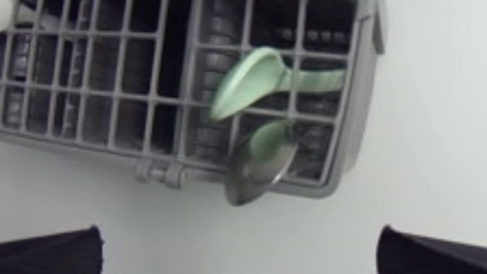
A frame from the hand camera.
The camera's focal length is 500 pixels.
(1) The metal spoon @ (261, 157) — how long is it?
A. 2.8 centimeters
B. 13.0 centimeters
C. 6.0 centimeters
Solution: A
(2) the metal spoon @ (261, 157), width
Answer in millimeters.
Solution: 16 millimeters.
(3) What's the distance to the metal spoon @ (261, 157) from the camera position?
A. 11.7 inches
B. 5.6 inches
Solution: B
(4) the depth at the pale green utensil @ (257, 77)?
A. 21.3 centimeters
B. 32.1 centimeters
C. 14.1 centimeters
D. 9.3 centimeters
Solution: C
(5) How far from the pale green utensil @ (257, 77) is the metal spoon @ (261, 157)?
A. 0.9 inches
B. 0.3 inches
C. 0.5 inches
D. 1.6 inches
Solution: A
